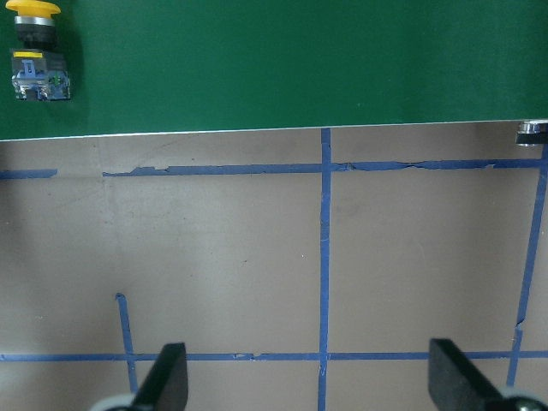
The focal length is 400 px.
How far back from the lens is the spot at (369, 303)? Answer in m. 0.476 metres.
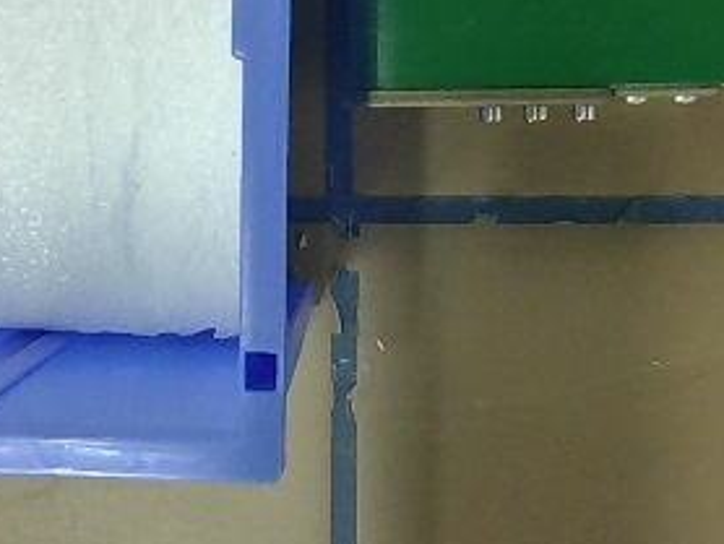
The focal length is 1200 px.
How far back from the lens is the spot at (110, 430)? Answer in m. 0.322 metres.
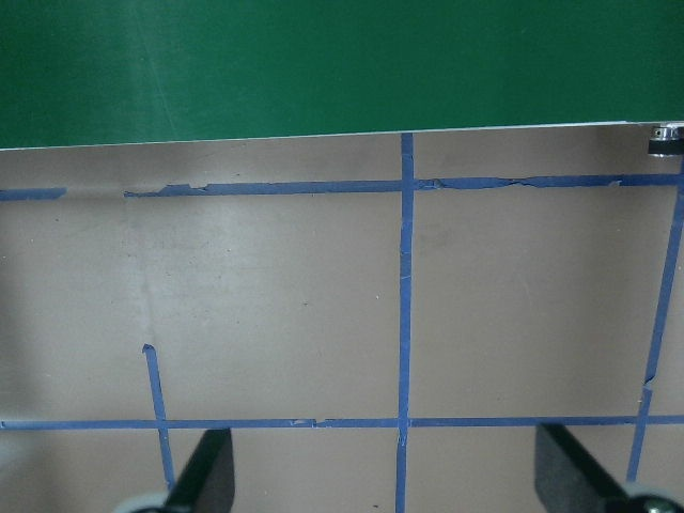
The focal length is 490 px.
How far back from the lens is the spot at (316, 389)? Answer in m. 0.488 metres.
